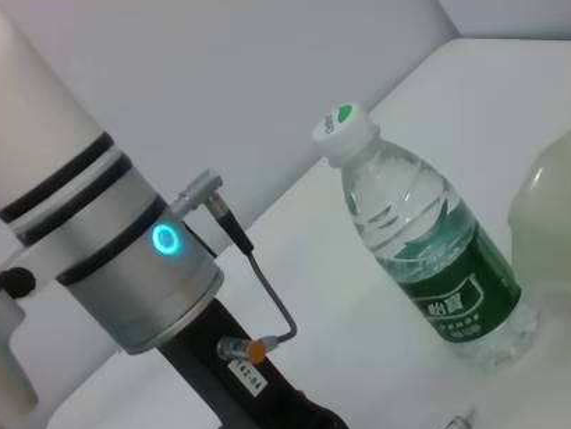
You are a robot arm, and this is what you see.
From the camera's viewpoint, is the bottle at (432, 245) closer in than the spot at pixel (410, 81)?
Yes
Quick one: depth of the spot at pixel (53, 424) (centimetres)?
The camera is 84.2 cm from the spot at pixel (53, 424).
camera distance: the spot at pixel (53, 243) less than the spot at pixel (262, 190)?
Yes
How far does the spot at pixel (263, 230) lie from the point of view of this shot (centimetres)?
Somewhere near 86.7 cm.
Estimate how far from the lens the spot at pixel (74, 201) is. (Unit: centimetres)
The camera is 35.9 cm from the spot at pixel (74, 201).
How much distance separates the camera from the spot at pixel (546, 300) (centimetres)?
I'd estimate 50.6 cm.
